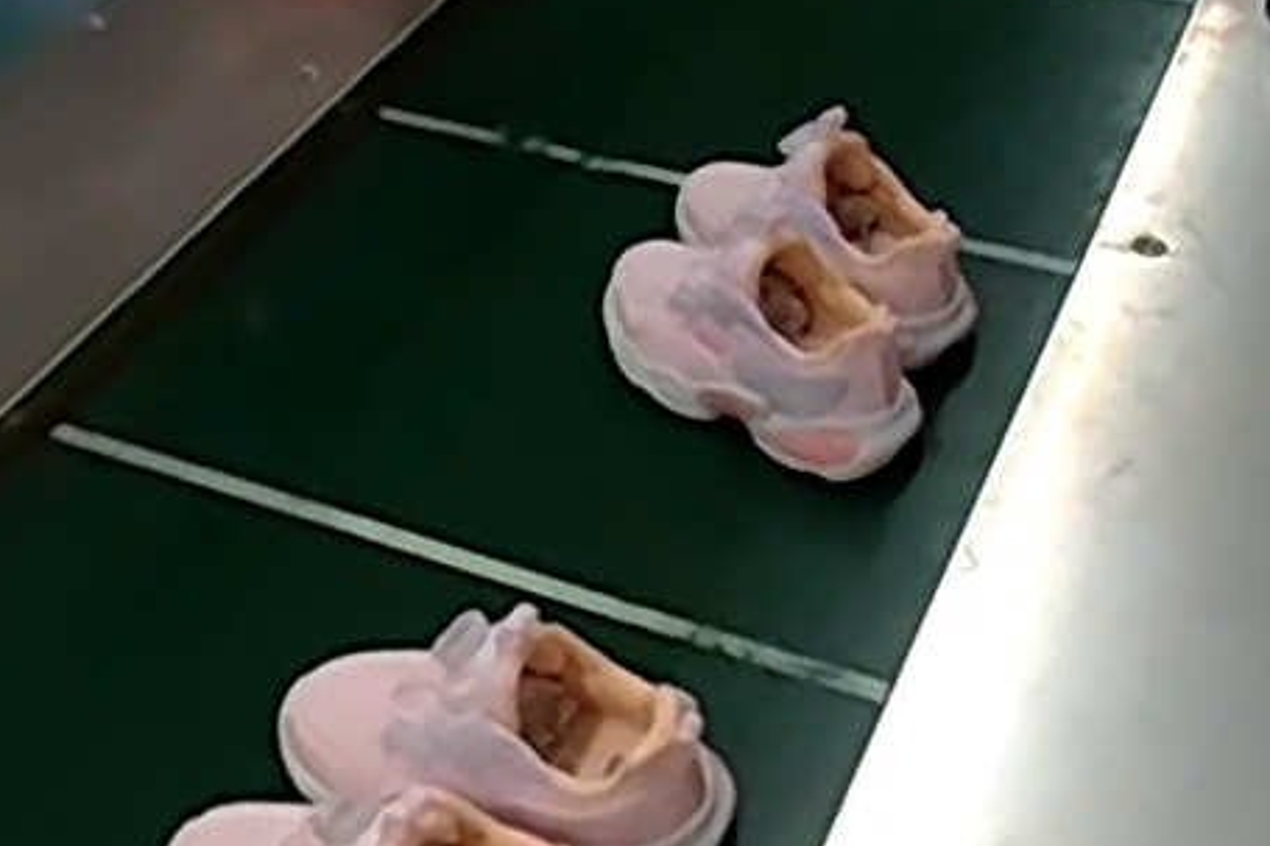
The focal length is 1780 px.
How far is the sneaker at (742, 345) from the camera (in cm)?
93.1
